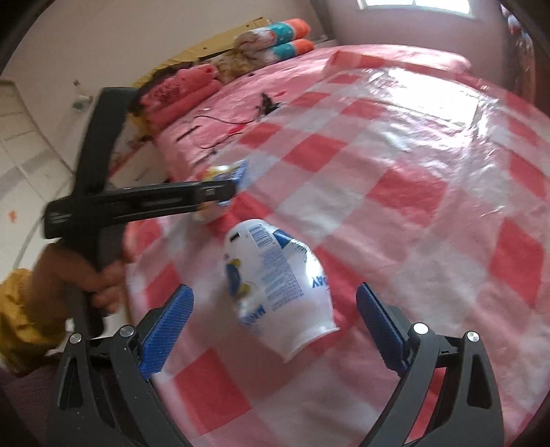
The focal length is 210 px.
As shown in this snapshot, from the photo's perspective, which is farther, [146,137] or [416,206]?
[146,137]

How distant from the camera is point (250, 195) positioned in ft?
0.703

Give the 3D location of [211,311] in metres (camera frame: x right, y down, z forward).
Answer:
(-0.051, 0.066, 0.152)

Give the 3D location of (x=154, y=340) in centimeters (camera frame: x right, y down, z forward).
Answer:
(-4.9, 4.5, 6.6)

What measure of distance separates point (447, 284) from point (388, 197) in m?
0.081

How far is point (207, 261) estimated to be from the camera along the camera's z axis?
0.187 meters

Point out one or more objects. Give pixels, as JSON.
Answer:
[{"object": "packet", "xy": [227, 175]}]

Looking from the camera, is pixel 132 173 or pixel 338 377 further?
pixel 132 173

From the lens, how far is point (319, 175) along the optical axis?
0.193 metres

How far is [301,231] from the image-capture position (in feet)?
0.538

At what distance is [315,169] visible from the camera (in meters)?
0.201

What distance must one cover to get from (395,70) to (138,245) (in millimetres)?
560

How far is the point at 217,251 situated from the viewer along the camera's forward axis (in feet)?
0.619

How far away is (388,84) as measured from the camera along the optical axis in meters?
0.262

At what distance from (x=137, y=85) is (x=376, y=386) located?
2.316 meters

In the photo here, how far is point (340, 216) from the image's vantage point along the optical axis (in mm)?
158

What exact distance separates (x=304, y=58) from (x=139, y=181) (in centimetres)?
168.4

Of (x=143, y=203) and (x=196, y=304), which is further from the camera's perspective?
(x=196, y=304)
